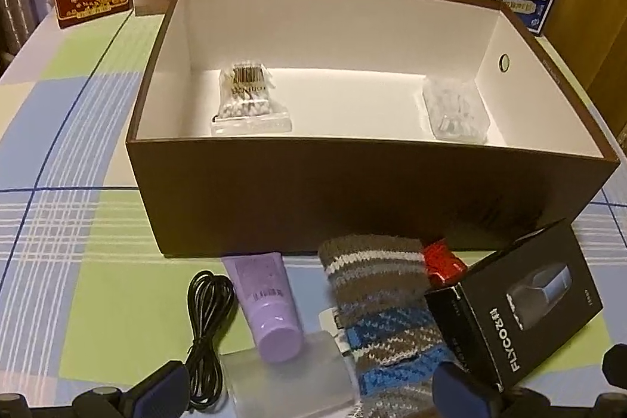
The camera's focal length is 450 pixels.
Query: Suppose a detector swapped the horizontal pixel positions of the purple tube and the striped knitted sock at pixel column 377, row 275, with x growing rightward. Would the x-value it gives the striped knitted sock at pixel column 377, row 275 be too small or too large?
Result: Too small.
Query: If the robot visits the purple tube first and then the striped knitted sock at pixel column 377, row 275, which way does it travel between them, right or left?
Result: Right.
